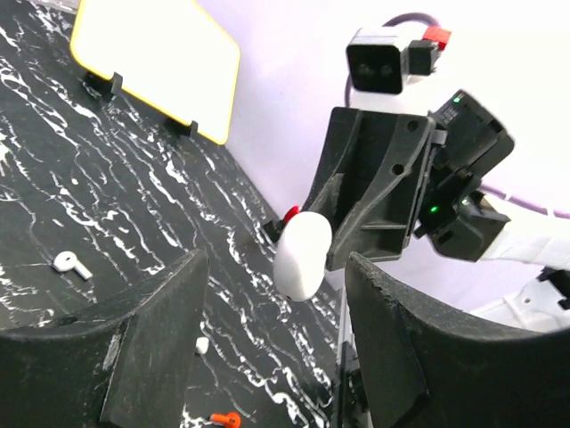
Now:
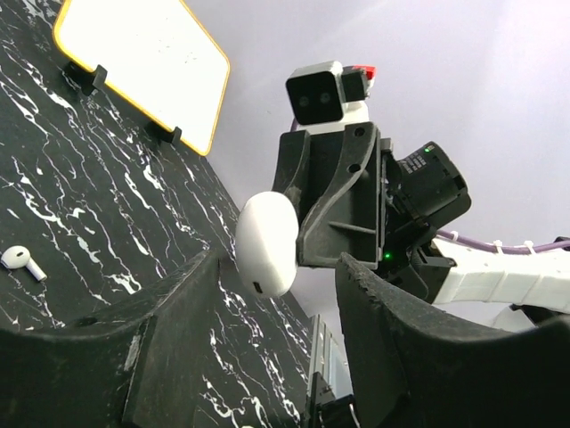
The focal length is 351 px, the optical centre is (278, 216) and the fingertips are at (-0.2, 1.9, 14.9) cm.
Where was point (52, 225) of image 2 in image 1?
[91, 229]
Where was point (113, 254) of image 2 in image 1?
[146, 249]
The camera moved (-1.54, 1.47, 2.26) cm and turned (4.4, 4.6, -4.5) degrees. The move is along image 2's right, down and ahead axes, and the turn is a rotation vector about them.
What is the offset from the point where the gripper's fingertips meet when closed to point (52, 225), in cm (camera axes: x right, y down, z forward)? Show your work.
In image 1: (91, 229)
Lens distortion: small
Corrected for the turn = (91, 229) rotated by (-4.4, -4.6, 4.5) degrees = (51, 241)
Parallax in y = 241 − 225 = 16 px
Pixels from centre = 241 − 216 = 25 px
Depth = (focal length × move down − pixels from centre × move ahead) / parallax = (351 × 1.47 − 25 × 2.26) / 16 = (515.97 − 56.5) / 16 = 459.47 / 16 = 28.7 cm
Right of the camera ≈ -18.7 cm
Down from the camera ≈ 0.7 cm
From the fingertips = (right, down, depth) − fingertips = (-18.7, 0.7, 28.7) − (-0.2, 1.9, 14.9) = (-18.5, -1.2, 13.8) cm
Between the fingers? no
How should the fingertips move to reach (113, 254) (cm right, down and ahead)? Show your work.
In image 1: (146, 249)
Lens distortion: small
Corrected for the turn = (146, 249) rotated by (-4.4, -4.6, 4.5) degrees = (108, 266)
Parallax in y = 266 − 254 = 12 px
Pixels from centre = 266 − 216 = 50 px
Depth = (focal length × move down − pixels from centre × move ahead) / parallax = (351 × 1.47 − 50 × 2.26) / 12 = (515.97 − 113) / 12 = 402.97 / 12 = 33.6 cm
Right of the camera ≈ -16.0 cm
Down from the camera ≈ 3.7 cm
From the fingertips = (right, down, depth) − fingertips = (-16.0, 3.7, 33.6) − (-0.2, 1.9, 14.9) = (-15.8, 1.8, 18.7) cm
Between the fingers? no
